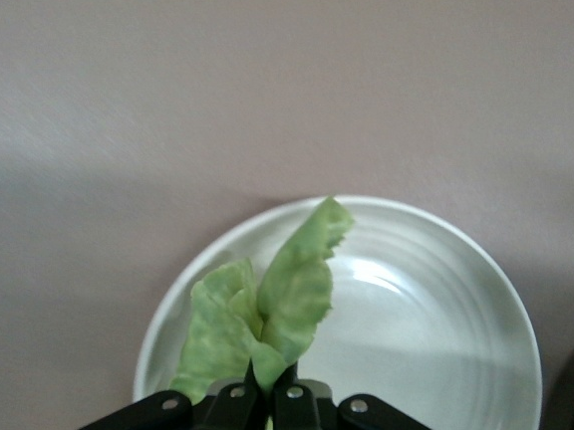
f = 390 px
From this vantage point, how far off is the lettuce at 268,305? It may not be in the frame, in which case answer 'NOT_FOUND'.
Roughly 14.1 centimeters
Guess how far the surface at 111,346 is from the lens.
Roughly 20.1 centimeters
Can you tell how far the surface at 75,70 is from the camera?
Roughly 19.8 centimeters
